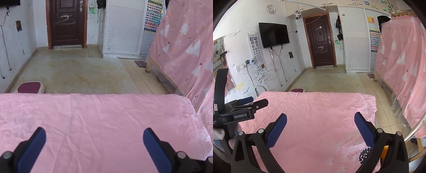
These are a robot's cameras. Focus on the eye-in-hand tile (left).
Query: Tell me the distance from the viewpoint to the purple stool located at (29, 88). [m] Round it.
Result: It's 1.25 m away.
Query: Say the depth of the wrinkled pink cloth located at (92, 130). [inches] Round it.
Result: About 9 in from the camera.
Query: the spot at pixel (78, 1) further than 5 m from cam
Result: no
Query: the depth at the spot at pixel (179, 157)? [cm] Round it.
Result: I'd say 6 cm.
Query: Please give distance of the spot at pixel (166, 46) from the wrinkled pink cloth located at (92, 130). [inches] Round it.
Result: I get 69 in.
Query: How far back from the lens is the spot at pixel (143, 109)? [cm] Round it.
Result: The depth is 29 cm.
